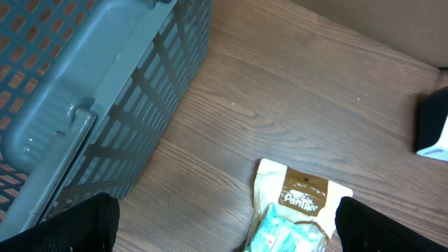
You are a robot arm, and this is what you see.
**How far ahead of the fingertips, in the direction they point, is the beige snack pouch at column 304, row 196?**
200 millimeters.

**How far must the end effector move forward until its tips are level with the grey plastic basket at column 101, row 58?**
369 millimeters.

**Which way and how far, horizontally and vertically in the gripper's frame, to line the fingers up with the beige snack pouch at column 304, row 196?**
Right: 124 millimeters, down: 182 millimeters.

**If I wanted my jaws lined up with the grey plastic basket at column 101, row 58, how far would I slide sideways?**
Left: 233 millimeters.

